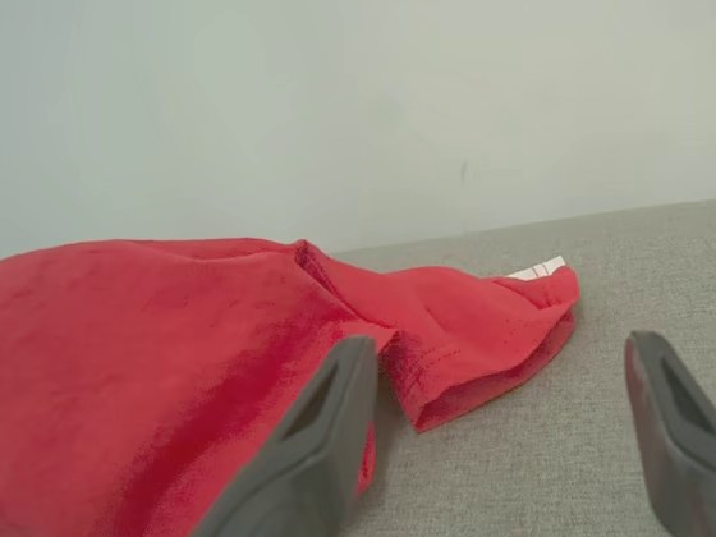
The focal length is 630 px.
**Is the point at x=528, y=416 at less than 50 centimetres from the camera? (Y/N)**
Y.

